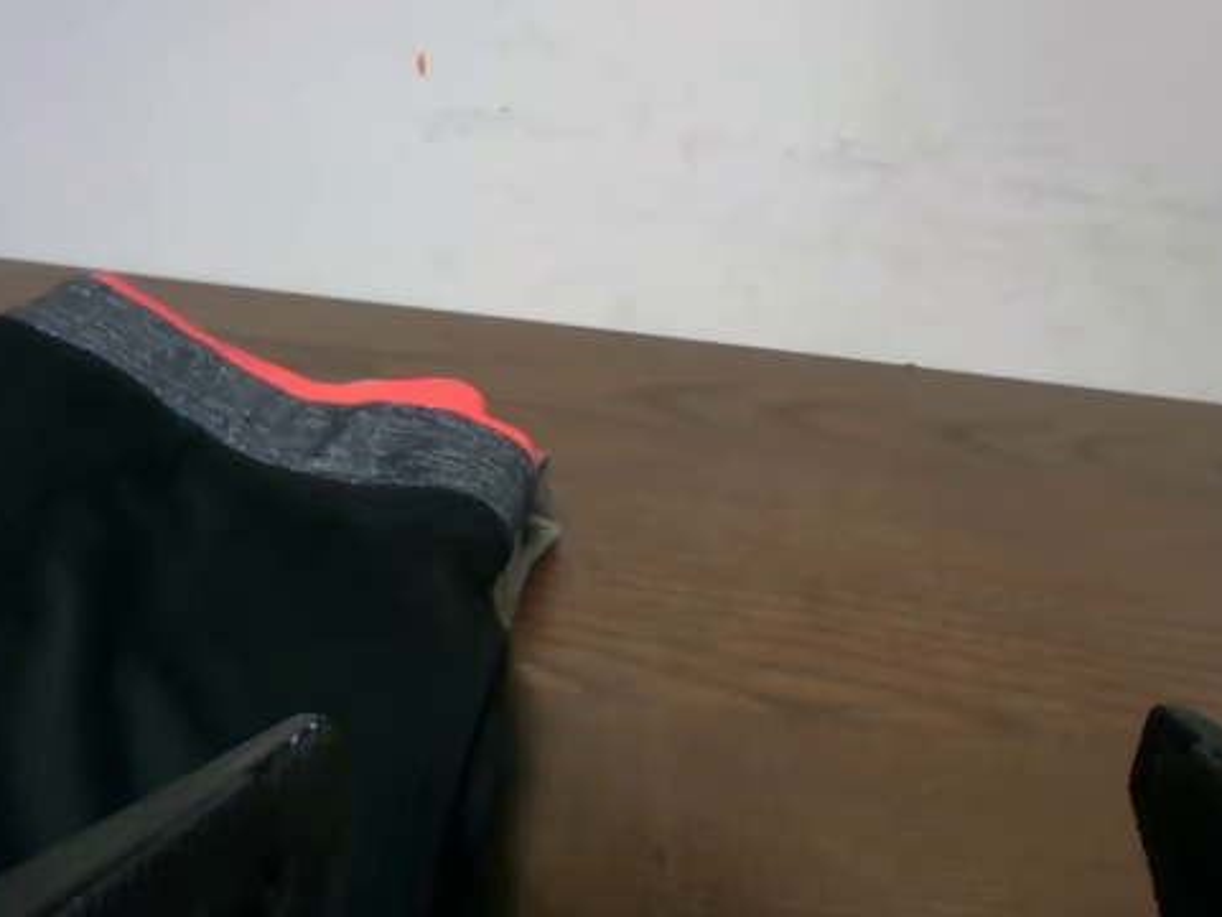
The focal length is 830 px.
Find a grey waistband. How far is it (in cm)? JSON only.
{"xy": [375, 441], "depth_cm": 27.4}
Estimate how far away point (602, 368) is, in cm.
56.3
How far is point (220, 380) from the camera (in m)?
0.278
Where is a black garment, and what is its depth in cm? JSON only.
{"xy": [184, 584], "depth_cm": 21.2}
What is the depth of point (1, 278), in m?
0.559
